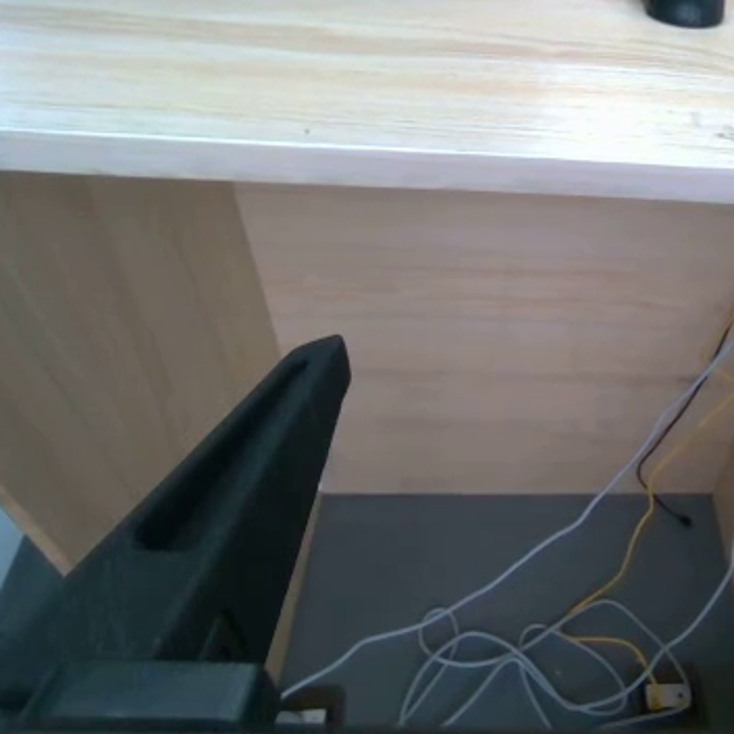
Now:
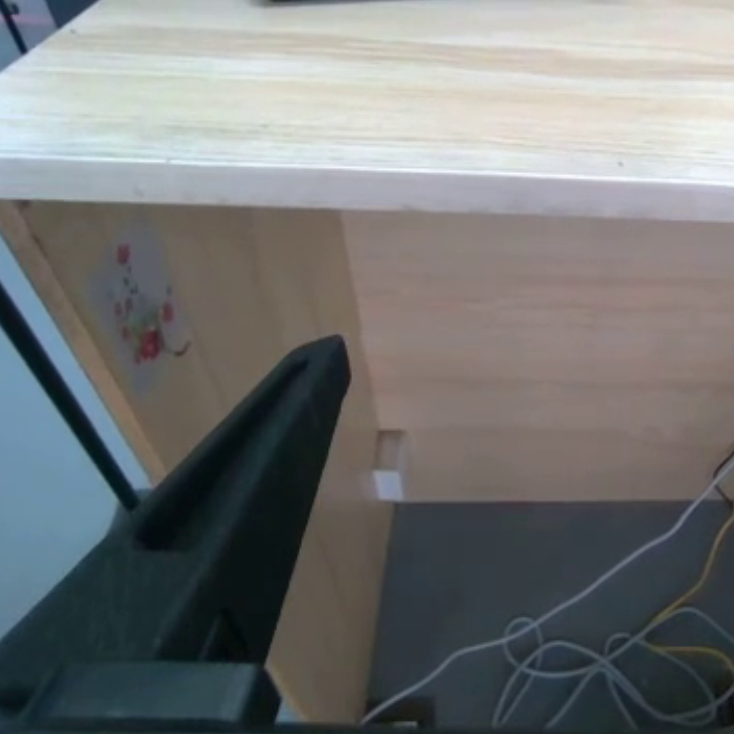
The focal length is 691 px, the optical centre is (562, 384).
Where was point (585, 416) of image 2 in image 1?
[502, 408]
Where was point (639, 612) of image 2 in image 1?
[556, 603]
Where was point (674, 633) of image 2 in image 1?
[590, 624]
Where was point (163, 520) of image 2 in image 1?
on the gripper
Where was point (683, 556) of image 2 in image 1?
[604, 548]
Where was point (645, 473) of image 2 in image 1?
[569, 466]
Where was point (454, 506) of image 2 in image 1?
[379, 497]
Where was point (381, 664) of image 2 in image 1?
[294, 653]
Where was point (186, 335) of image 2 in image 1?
out of view
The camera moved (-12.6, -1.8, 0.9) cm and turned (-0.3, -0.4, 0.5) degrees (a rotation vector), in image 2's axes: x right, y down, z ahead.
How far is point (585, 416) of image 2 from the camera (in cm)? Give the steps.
Same point in image 1: (502, 408)
Lens distortion: small
Corrected for the turn = (502, 408) rotated by (0.3, 0.4, -0.5) degrees = (507, 405)
Parallax in x = 507 − 585 = -78 px
Pixels from centre = 507 − 562 = -55 px
Depth = (focal length × move right − pixels from centre × move ahead) ÷ parallax = (691 × (-12.6) − (-55) × 0.9) ÷ (-78) = (-8706.6 − (-49.5)) ÷ (-78) = -8657.1 ÷ (-78) = 111.0 cm
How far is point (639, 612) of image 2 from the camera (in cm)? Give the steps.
Same point in image 1: (556, 603)
Lens distortion: small
Corrected for the turn = (556, 603) rotated by (0.3, 0.4, -0.5) degrees = (563, 599)
Parallax in x = 563 − 639 = -76 px
Pixels from centre = 563 − 562 = 1 px
Depth = (focal length × move right − pixels from centre × move ahead) ÷ parallax = (691 × (-12.6) − 1 × 0.9) ÷ (-76) = (-8706.6 − 0.9) ÷ (-76) = -8707.5 ÷ (-76) = 114.6 cm
